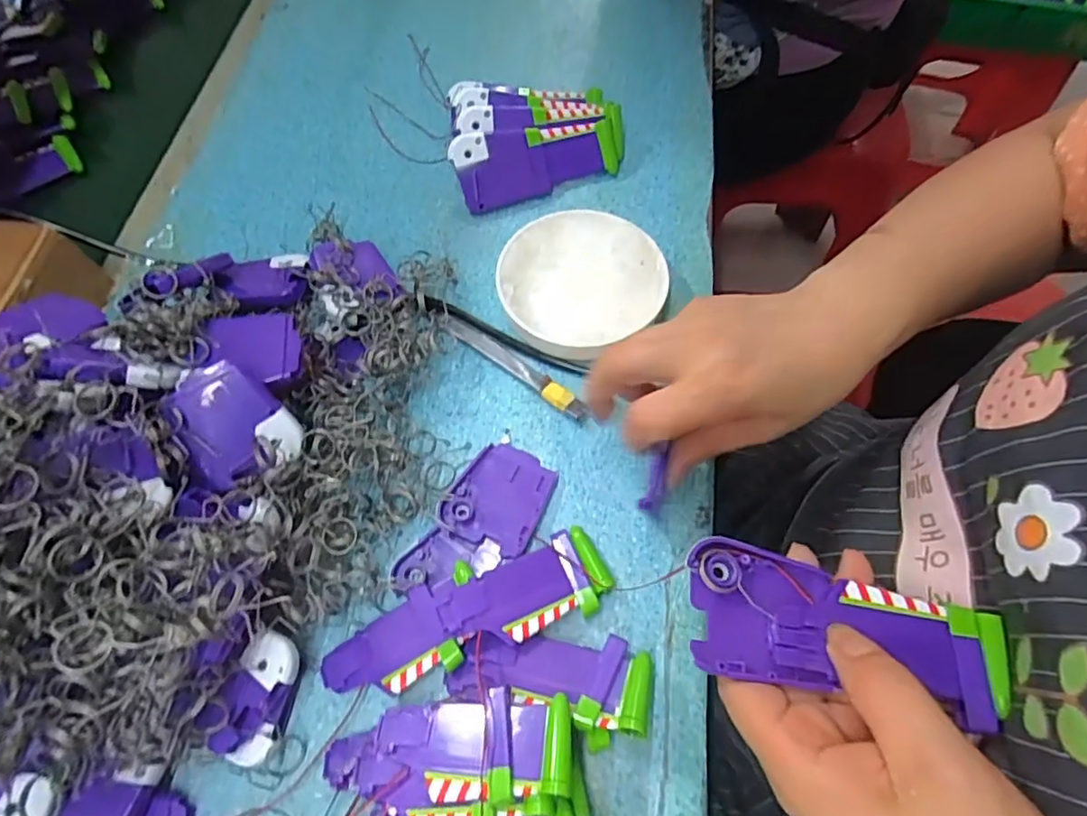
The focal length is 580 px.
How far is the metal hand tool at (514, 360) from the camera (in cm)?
36.7
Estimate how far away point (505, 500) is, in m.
0.32
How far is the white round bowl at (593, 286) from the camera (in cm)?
38.0
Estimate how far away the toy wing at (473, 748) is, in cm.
25.8
